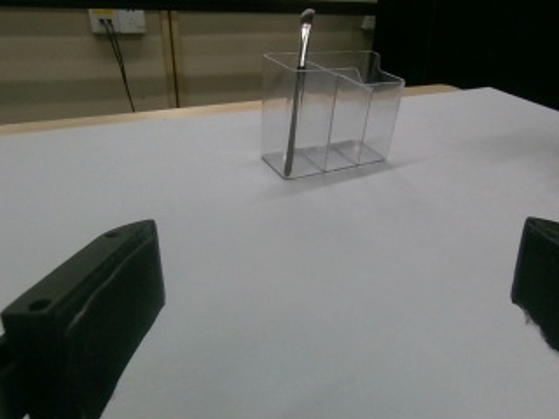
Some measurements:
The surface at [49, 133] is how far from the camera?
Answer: 40.7 cm
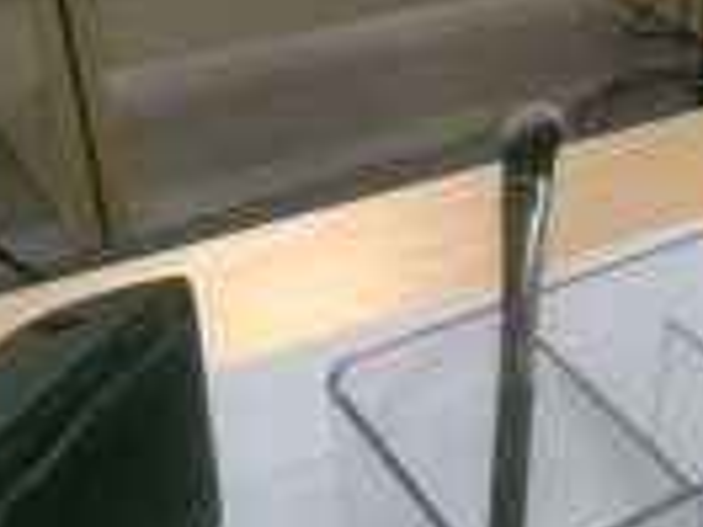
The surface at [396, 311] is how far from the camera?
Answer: 38.9 cm
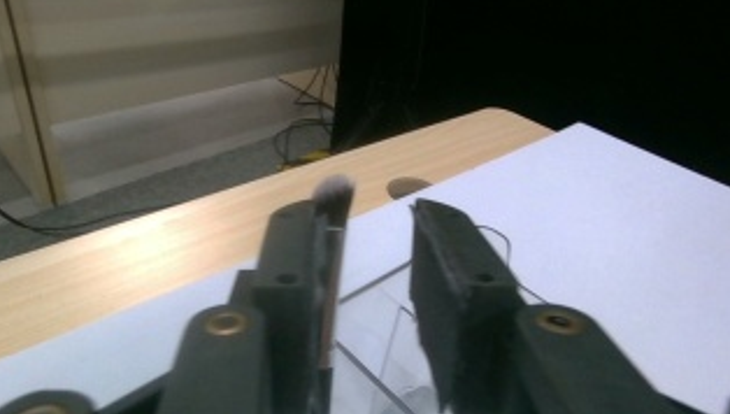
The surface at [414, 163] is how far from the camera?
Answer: 48.4 cm
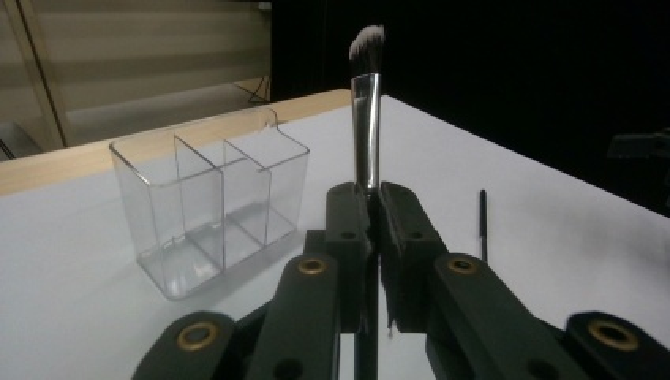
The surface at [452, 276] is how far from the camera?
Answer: 6.6 cm
